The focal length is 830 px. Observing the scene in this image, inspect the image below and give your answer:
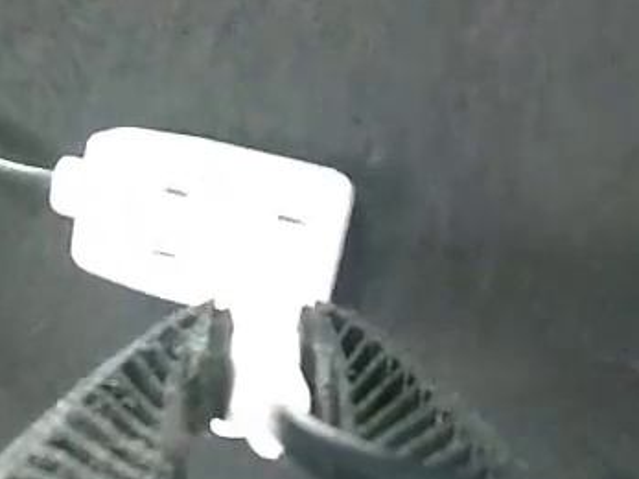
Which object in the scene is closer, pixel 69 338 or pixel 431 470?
pixel 431 470

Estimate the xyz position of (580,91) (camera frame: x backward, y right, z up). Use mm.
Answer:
(-161, 50, 29)

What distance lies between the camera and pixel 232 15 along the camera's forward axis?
167 millimetres

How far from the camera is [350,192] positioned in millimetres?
160

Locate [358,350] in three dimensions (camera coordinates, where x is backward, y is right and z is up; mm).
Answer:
(-121, 6, -16)

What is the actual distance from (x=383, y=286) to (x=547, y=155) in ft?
0.136

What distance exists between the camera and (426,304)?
0.170 metres

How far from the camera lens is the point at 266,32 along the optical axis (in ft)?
0.548

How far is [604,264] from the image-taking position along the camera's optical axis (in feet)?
0.540

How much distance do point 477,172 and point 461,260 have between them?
1.8 centimetres

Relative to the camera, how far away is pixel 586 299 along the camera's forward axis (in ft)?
0.545

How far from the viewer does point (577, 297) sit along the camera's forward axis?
0.166 meters

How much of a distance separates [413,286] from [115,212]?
6.2 cm

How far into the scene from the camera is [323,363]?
0.388 feet

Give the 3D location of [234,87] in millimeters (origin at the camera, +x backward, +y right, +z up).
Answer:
(-169, -17, 31)

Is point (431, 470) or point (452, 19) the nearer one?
point (431, 470)

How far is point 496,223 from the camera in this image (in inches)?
6.54

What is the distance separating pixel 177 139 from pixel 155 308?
0.122 feet

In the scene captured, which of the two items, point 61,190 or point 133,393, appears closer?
point 133,393

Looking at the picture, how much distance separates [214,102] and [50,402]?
0.246 ft

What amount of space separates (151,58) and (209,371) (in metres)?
0.080
